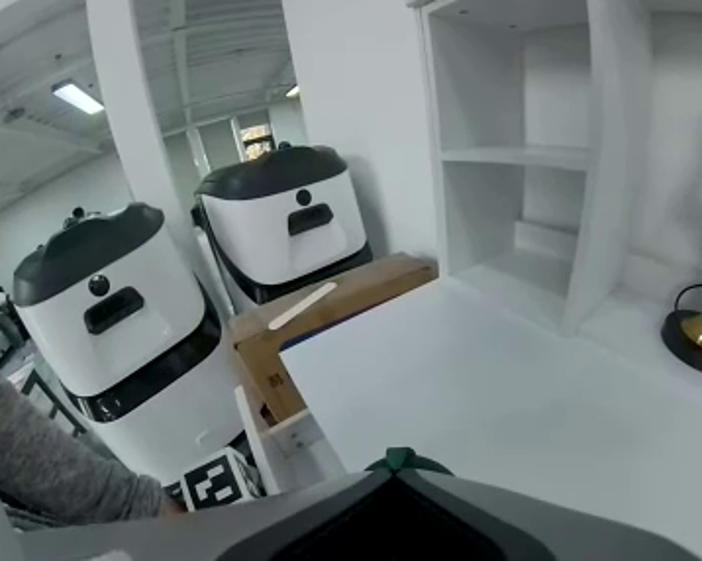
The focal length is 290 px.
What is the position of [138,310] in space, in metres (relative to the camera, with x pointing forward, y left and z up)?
(0.755, 0.594, -0.066)

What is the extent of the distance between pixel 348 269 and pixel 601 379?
94.5 centimetres

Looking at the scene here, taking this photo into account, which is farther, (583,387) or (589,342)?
(589,342)

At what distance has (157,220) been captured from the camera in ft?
2.700

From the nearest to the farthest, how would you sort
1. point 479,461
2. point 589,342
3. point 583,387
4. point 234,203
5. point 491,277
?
point 479,461 → point 583,387 → point 589,342 → point 491,277 → point 234,203

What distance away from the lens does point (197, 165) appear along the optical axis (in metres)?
5.355

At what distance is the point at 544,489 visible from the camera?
7.93 inches

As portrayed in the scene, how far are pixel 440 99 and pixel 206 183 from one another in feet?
2.955

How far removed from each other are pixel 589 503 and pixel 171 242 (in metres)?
1.073

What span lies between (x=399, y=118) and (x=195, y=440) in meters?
1.252

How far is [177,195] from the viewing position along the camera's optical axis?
147.4 cm

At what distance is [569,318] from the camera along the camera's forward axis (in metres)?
0.354

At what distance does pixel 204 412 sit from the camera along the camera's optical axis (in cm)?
89.3

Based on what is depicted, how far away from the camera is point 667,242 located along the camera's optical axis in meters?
0.349

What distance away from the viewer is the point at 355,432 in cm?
32.2

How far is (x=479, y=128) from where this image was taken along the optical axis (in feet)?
1.644

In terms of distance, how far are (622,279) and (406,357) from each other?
451mm

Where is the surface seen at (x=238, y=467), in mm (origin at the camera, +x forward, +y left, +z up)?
(258, 120, -182)

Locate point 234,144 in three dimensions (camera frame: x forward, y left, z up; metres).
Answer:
(5.672, 2.320, 2.699)

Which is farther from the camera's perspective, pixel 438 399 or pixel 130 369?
pixel 130 369

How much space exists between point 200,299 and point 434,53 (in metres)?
0.899

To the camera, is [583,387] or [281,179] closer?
[583,387]

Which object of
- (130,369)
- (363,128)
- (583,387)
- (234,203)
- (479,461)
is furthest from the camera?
(363,128)
